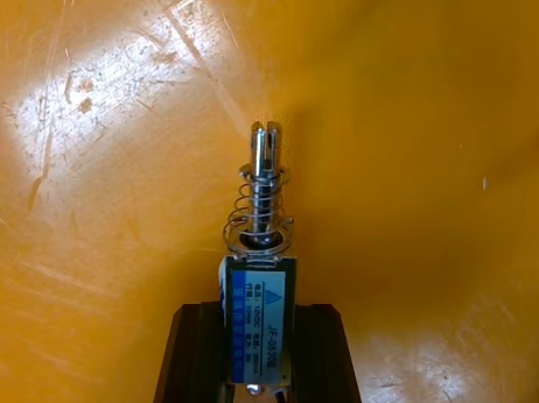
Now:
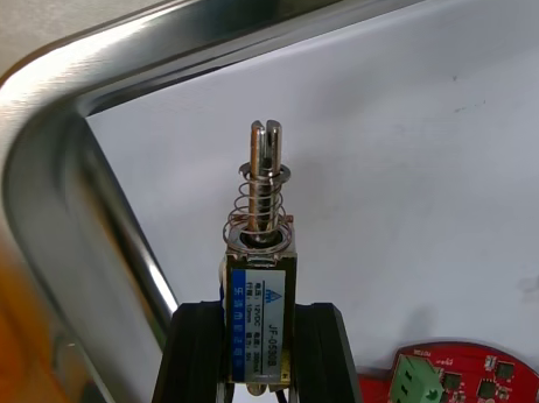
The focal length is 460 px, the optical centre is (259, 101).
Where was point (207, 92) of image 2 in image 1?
out of view
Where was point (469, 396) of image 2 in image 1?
out of view
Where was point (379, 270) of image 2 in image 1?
out of view
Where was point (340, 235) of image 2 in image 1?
out of view
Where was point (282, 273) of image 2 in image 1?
moved
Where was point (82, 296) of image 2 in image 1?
out of view
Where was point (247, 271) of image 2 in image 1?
moved
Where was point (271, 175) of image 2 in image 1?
moved
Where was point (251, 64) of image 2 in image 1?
out of view
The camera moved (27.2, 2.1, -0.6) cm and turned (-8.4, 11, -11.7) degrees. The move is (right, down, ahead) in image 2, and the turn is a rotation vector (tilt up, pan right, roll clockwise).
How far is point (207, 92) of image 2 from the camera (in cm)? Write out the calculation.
Same point in image 1: out of view, so can't triangulate
Depth by eye ≈ 12.8 cm
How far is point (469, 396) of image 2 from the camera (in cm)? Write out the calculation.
Same point in image 1: out of view, so can't triangulate
Depth by eye ≈ 15.7 cm
